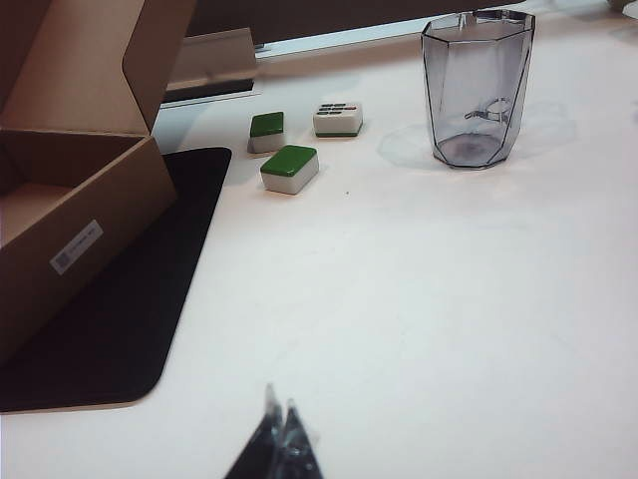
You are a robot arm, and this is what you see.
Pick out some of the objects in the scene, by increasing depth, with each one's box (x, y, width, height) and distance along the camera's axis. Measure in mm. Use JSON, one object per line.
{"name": "black mat", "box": [0, 149, 231, 263], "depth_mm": 271}
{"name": "clear plastic cup", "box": [422, 10, 113, 159], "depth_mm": 312}
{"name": "brown cardboard box", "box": [0, 0, 195, 363], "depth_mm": 416}

